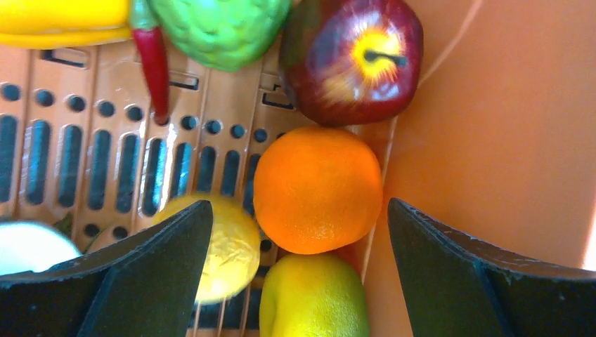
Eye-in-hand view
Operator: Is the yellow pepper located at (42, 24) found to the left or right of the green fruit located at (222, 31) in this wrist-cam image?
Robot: left
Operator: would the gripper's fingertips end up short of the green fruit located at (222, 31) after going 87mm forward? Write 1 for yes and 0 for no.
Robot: 0
